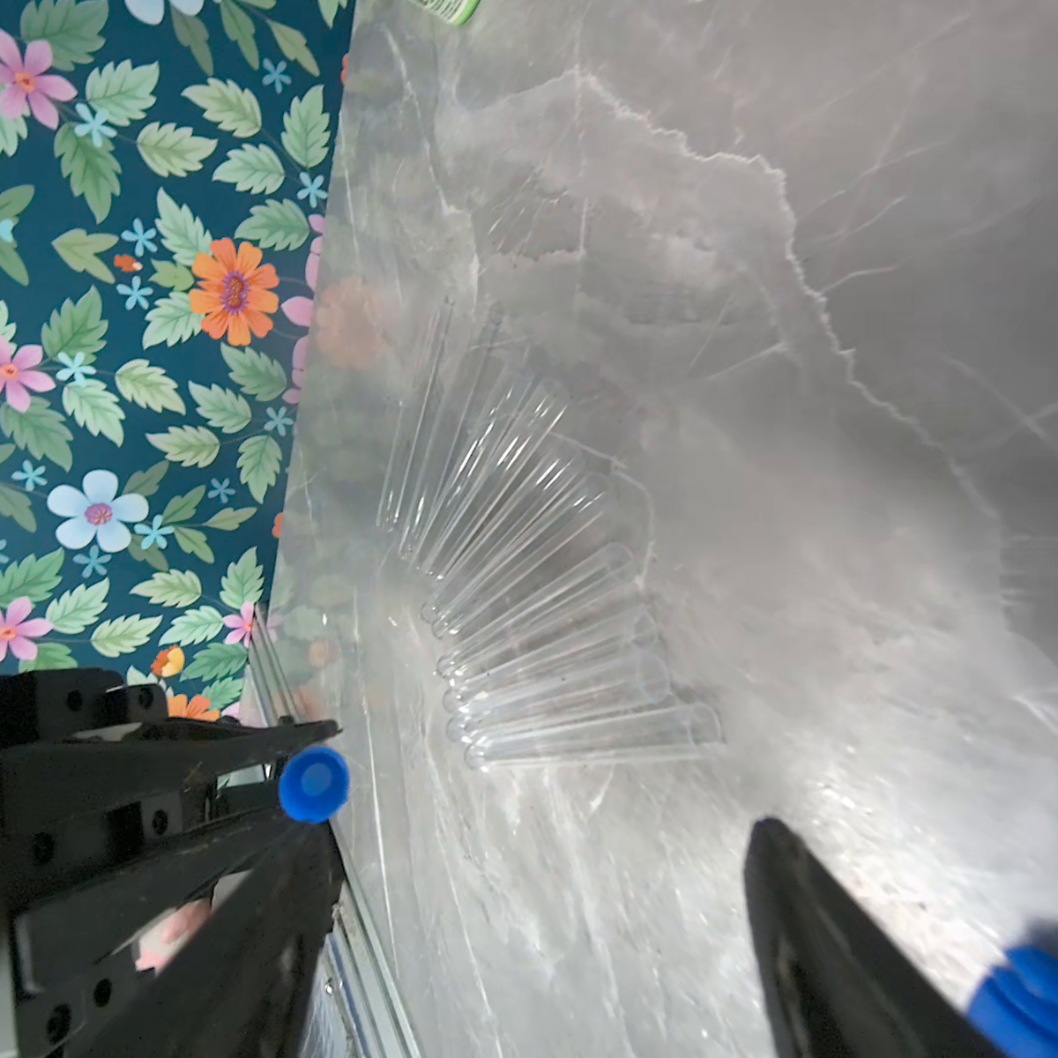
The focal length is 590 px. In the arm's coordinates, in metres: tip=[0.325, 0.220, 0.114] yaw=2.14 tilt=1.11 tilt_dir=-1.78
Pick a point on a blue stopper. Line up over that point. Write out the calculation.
Blue stopper: at (317, 773)
Where the gripper would land: (851, 782)
Offset right in the image ≈ -0.064 m
Offset up in the image ≈ 0.003 m
Image right, in the arm's axes = (cos(yaw), sin(yaw)) = (cos(2.14), sin(2.14)) = (-0.539, 0.842)
Image up, in the arm's axes = (-sin(yaw), cos(yaw)) = (-0.842, -0.539)
Move = offset right × image right + offset up × image up = -0.064 × (-0.539, 0.842) + 0.003 × (-0.842, -0.539) = (0.032, -0.056) m
Target = tip + move = (0.325, 0.220) + (0.032, -0.056) = (0.357, 0.164) m
Distance to move = √(0.032² + (-0.056)²) = 0.064 m
Lined up before moving (within 0.02 m)? 0.064 ≥ 0.02, so no
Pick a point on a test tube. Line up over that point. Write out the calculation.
Test tube: at (676, 733)
Where the gripper would land: (851, 782)
Offset right in the image ≈ -0.056 m
Offset up in the image ≈ 0.006 m
Image right, in the arm's axes = (cos(yaw), sin(yaw)) = (cos(2.14), sin(2.14)) = (-0.539, 0.842)
Image up, in the arm's axes = (-sin(yaw), cos(yaw)) = (-0.842, -0.539)
Move = offset right × image right + offset up × image up = -0.056 × (-0.539, 0.842) + 0.006 × (-0.842, -0.539) = (0.025, -0.050) m
Target = tip + move = (0.325, 0.220) + (0.025, -0.050) = (0.350, 0.170) m
Distance to move = √(0.025² + (-0.050)²) = 0.056 m
Lined up before moving (within 0.02 m)? 0.056 ≥ 0.02, so no
